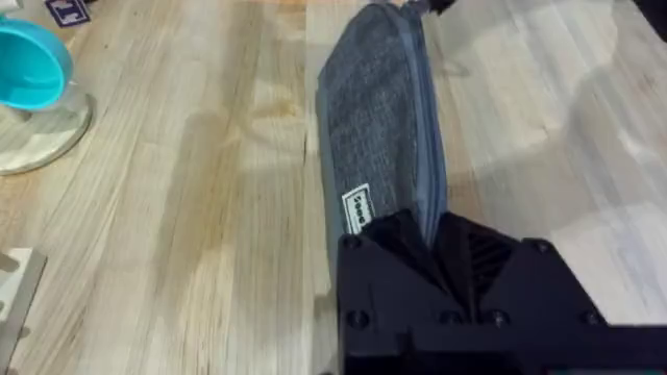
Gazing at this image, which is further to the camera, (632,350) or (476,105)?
(476,105)

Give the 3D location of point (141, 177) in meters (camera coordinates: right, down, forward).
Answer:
(-0.146, -0.011, 0.292)

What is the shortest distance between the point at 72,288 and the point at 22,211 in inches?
3.03

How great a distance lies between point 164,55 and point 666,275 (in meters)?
0.448

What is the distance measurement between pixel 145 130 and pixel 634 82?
0.456m

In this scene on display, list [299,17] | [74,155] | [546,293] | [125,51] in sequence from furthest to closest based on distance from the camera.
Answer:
[299,17], [125,51], [74,155], [546,293]

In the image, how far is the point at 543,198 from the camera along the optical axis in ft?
0.973

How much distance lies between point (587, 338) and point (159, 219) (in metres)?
0.262

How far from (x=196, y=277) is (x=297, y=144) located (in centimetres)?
13.0

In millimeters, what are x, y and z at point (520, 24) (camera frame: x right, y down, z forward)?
(206, -181, 410)

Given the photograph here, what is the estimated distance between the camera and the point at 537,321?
96 mm

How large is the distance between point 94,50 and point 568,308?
425 millimetres

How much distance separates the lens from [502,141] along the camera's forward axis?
325 millimetres

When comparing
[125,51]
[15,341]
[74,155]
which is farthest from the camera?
[125,51]

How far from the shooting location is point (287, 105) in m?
0.336

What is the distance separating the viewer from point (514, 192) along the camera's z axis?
0.980 ft

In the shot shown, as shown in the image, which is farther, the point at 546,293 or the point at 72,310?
the point at 72,310

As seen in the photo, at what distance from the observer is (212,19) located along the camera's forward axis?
39.5cm

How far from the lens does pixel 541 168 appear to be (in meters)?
0.312

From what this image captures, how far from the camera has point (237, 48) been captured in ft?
1.221

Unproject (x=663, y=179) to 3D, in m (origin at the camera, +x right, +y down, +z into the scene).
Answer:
(0.271, -0.009, 0.309)

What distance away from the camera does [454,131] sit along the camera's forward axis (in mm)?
328

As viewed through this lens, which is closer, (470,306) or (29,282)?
(470,306)
